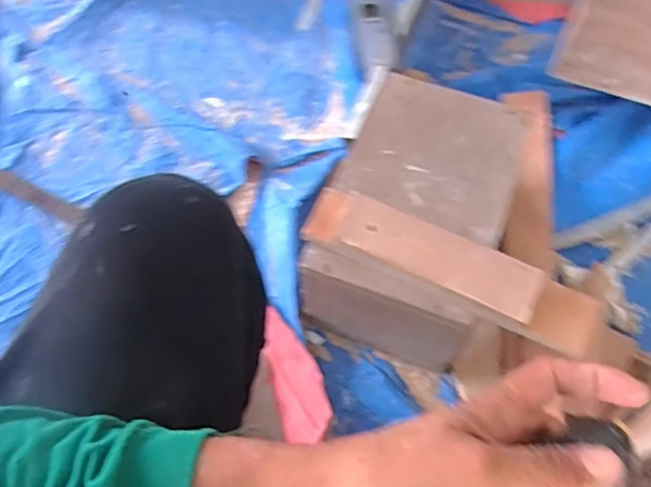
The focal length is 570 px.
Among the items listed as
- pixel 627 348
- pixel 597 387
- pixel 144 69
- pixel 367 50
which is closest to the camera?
pixel 597 387

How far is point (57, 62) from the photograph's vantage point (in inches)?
39.64

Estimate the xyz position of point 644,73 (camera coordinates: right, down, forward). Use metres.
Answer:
(0.434, -0.231, 0.783)

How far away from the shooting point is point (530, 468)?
0.251 meters

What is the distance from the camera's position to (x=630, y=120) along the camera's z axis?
2.977 feet

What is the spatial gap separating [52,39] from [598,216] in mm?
984

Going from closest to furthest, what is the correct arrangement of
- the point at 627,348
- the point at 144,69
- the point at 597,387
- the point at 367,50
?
the point at 597,387, the point at 627,348, the point at 367,50, the point at 144,69

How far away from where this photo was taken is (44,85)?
3.241ft

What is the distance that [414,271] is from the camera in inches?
24.00

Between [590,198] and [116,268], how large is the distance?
29.08 inches

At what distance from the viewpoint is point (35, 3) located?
3.521 ft

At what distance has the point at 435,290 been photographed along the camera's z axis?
60.7 cm

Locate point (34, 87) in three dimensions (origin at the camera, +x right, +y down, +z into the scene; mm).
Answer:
(-499, -268, 984)

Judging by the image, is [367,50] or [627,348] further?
[367,50]

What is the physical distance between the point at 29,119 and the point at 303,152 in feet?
1.541

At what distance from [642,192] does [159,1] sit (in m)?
0.903

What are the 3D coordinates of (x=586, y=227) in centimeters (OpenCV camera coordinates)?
(38.7, -2.3, 85.4)

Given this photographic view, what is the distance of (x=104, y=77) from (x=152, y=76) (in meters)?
0.081

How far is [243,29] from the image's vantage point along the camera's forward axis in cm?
108.0

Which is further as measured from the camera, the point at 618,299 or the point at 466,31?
the point at 466,31

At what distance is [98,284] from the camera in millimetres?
357

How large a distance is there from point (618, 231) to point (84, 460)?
80.2 centimetres
